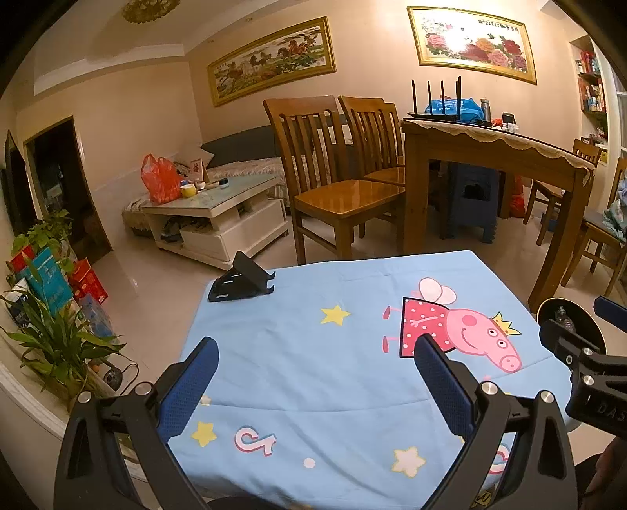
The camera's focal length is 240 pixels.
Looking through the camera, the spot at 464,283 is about 40.8 centimeters away.
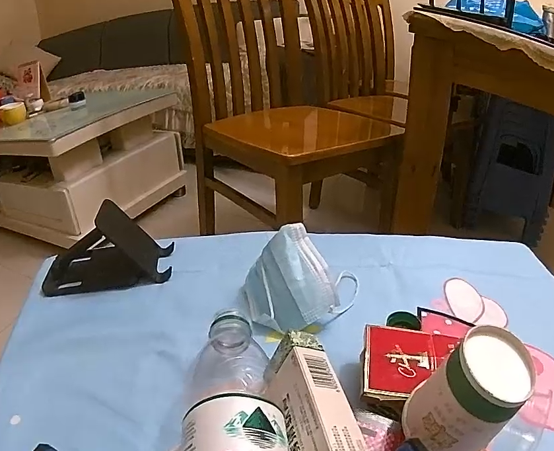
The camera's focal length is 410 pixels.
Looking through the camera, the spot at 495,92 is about 75.1 centimeters away.
